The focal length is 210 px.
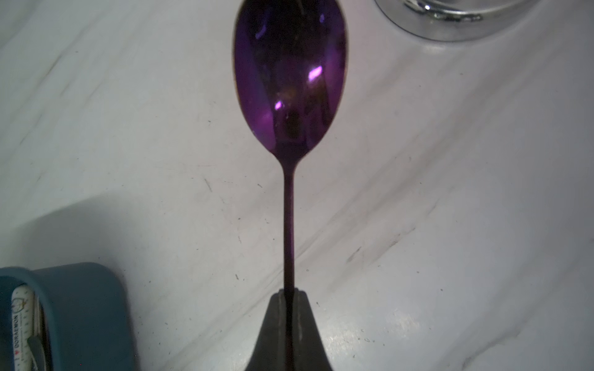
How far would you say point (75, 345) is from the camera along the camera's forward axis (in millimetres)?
154

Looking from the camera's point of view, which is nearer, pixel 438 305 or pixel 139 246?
pixel 438 305

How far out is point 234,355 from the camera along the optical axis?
0.604 feet

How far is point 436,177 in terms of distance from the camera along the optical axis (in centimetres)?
16.7

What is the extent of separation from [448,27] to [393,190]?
12.9 cm

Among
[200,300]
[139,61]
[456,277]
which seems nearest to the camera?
[456,277]

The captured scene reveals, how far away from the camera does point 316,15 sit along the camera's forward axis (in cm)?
8.4

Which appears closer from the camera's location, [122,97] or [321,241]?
[321,241]

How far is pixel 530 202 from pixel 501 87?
86 millimetres

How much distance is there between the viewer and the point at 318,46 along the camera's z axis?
0.282 ft

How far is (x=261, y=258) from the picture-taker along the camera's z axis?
18.7 centimetres

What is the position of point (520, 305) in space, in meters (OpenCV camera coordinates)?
(0.170, 0.082, 0.152)

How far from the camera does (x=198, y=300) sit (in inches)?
7.63

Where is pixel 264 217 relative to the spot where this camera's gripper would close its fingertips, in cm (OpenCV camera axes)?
(-2.3, -2.3, 9.4)

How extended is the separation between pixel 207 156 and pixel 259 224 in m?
0.081

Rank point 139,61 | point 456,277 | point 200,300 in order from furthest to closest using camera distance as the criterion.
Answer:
point 139,61 → point 200,300 → point 456,277

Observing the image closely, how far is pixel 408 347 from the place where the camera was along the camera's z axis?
0.162 metres

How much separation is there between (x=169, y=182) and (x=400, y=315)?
235 mm

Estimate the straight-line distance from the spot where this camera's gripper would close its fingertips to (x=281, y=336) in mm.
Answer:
32

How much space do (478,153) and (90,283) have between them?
33.7cm

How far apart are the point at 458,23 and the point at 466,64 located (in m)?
0.030

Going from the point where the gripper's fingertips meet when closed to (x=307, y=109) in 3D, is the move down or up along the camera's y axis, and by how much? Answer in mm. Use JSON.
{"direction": "up", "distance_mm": 82}

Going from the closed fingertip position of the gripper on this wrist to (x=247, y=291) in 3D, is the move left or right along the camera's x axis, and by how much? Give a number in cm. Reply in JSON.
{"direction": "left", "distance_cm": 3.7}

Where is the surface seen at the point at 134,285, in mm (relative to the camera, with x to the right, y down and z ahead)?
(-153, 93, 206)

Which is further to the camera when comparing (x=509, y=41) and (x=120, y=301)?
(x=120, y=301)

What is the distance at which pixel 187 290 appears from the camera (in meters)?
0.197

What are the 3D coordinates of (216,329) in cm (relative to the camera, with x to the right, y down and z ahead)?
(-6.5, 12.2, 18.9)
